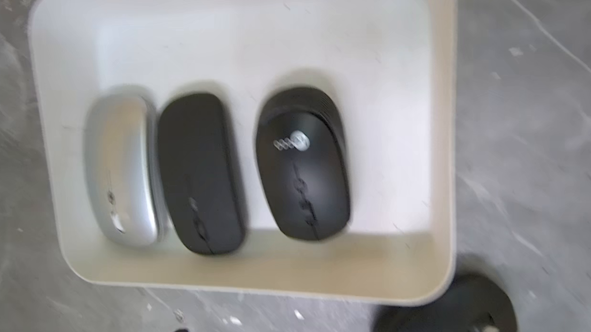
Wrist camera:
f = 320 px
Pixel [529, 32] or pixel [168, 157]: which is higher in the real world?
pixel [168, 157]
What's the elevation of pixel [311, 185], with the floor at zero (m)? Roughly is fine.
0.03 m
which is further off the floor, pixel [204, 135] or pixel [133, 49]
pixel [204, 135]
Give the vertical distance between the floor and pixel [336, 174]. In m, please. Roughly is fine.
0.03 m
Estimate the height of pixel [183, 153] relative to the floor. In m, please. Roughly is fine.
0.02 m
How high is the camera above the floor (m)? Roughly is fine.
0.23 m
